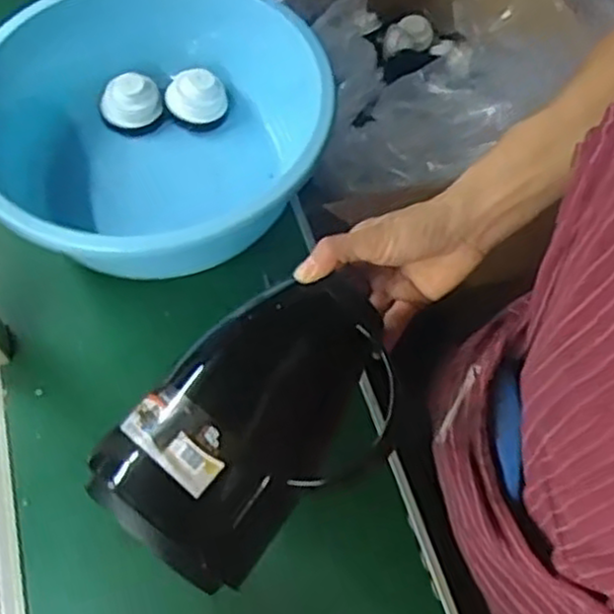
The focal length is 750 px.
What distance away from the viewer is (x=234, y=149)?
837 mm

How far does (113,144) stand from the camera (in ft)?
2.681

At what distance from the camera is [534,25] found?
40.08 inches

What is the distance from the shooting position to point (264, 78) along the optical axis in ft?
2.685

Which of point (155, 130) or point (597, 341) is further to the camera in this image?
point (155, 130)

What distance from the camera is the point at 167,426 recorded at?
46.7 cm

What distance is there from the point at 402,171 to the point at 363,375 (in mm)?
376

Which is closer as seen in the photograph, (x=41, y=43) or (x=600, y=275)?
(x=600, y=275)

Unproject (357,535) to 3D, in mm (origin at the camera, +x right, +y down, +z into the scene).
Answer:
(43, 194, 656)

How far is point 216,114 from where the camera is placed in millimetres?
835

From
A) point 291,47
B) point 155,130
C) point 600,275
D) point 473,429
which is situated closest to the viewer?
point 600,275

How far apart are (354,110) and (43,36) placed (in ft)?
1.397

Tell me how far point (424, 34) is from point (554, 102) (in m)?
0.837

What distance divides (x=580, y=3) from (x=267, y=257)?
571mm

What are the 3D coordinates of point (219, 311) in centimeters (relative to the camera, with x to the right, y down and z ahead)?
(-9.0, 0.3, 76.5)

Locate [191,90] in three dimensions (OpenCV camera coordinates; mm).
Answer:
(-128, -242, 813)

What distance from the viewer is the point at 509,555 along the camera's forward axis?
48.7cm

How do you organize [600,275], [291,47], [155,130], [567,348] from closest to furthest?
[600,275] → [567,348] → [291,47] → [155,130]

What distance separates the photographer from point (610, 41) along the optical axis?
0.459 metres

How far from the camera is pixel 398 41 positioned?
1.221 m

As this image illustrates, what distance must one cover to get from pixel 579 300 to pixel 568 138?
0.498ft

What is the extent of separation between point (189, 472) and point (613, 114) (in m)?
0.303

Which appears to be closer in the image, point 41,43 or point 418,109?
point 41,43
